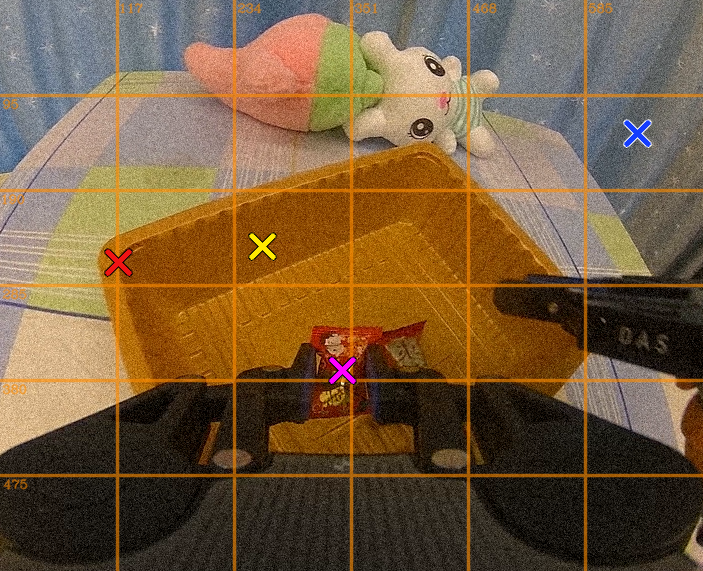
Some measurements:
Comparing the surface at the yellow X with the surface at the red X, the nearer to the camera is the surface at the red X.
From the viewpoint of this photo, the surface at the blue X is 609 mm away.
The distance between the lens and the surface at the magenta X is 152 mm.
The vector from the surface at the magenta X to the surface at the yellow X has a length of 136 mm.
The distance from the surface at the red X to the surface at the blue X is 953 mm.
